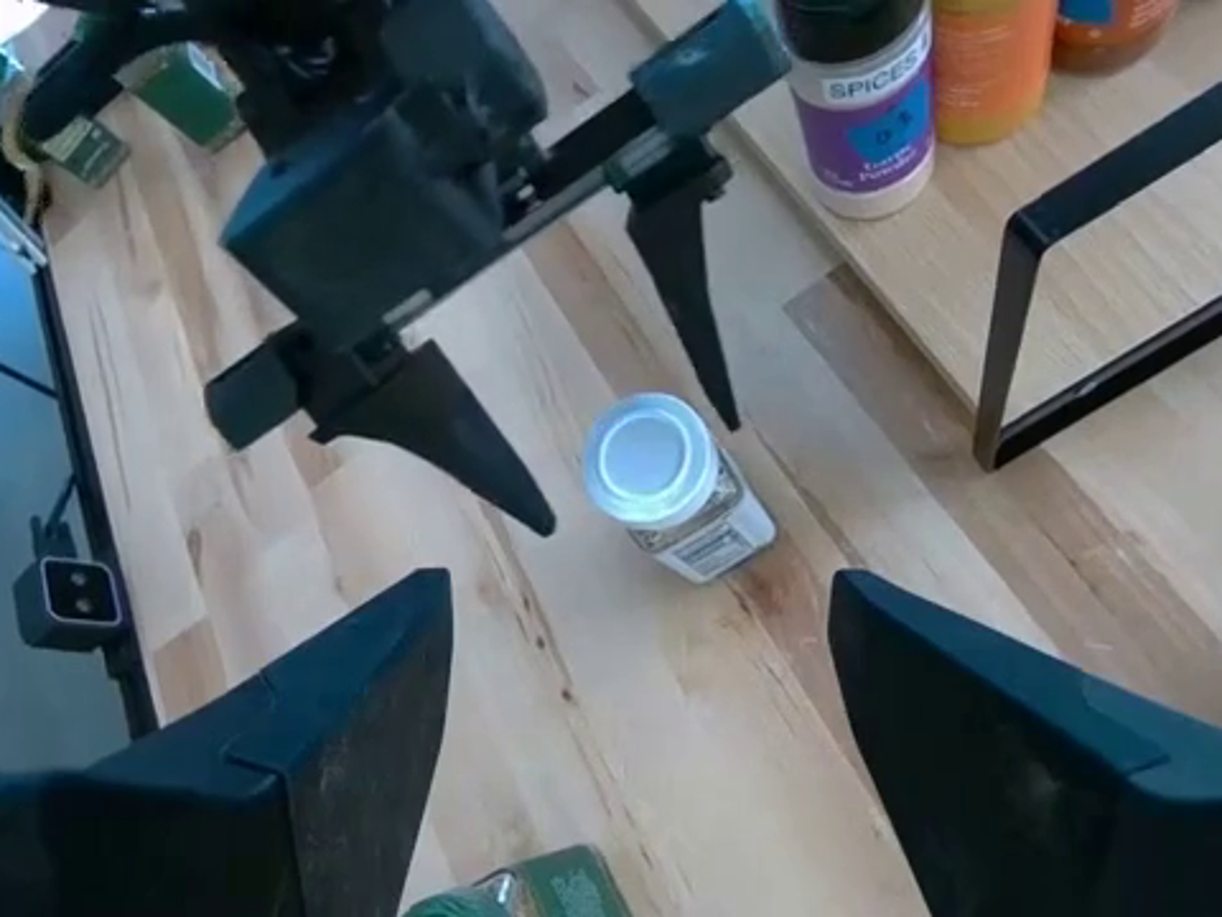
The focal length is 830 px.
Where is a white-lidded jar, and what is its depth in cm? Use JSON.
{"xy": [663, 480], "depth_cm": 26.9}
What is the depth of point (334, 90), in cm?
19.3
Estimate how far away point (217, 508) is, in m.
0.493
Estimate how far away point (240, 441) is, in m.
0.235
